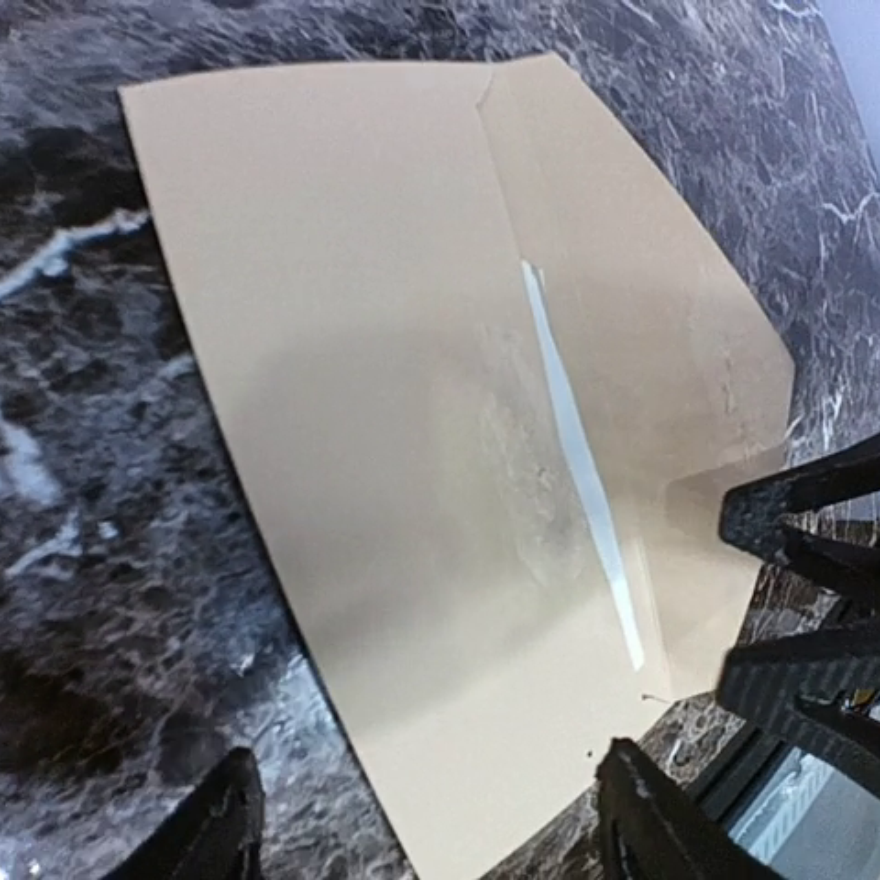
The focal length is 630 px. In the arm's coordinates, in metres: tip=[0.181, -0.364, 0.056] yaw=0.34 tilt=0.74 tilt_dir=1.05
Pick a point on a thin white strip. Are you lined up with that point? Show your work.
Thin white strip: at (571, 431)
Spot straight below the gripper: (312, 694)
Error right in the image ~ 0.075 m
Error up in the image ~ 0.059 m
Image right, in the arm's axes = (cos(yaw), sin(yaw)) = (cos(0.34), sin(0.34)) = (0.943, 0.333)
Image up, in the arm's axes = (-sin(yaw), cos(yaw)) = (-0.333, 0.943)
Move = error right * image right + error up * image up = 0.075 * (0.943, 0.333) + 0.059 * (-0.333, 0.943) = (0.051, 0.081) m
Target = tip + move = (0.181, -0.364) + (0.051, 0.081) = (0.232, -0.283) m
Distance to move = sqrt(0.051**2 + 0.081**2) = 0.096 m
Lined up (within 0.02 m)? 0.096 >= 0.02, so no
